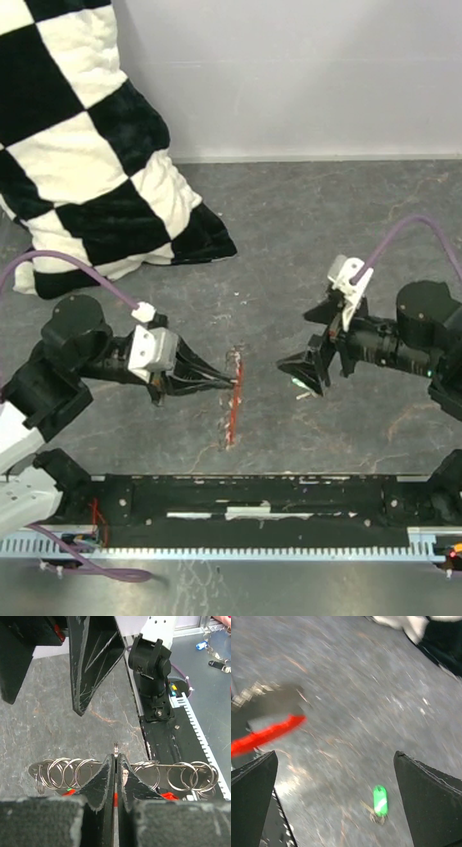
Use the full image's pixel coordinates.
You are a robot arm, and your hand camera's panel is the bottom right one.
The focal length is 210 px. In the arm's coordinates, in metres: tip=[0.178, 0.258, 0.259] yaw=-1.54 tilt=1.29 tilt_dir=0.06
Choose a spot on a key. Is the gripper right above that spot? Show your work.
Key: pixel (380, 800)
Spot straight below the gripper: (350, 795)
Offset right in the picture: about 0.053 m
Offset up in the picture: about -0.010 m
Picture right, in the arm's axes = (cos(yaw), sin(yaw)) = (cos(-1.54), sin(-1.54)) = (0.031, -1.000)
Picture up, in the arm's axes = (-sin(yaw), cos(yaw)) = (1.000, 0.031)
Move = offset right * picture right + offset up * picture up = 0.053 * (0.031, -1.000) + (-0.010) * (1.000, 0.031) = (-0.008, -0.053) m
Goal = tip + move = (0.178, 0.258) + (-0.008, -0.053) = (0.170, 0.205) m
Length of the move = sqrt((-0.008)^2 + (-0.053)^2) = 0.054 m
Lined up (within 0.02 m)? 0.054 >= 0.02, so no
